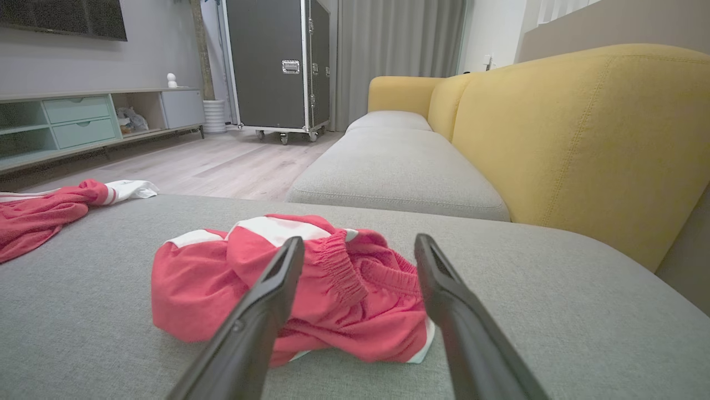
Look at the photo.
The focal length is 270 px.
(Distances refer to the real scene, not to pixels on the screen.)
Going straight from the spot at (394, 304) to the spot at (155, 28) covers 355.8 cm.
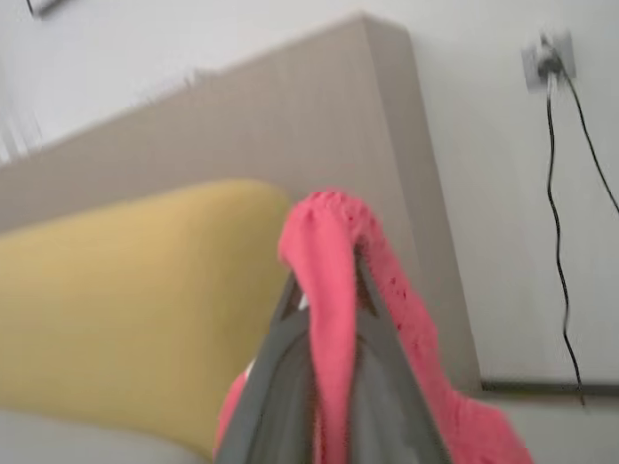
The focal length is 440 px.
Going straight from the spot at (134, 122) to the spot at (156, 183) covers 14.9 cm.
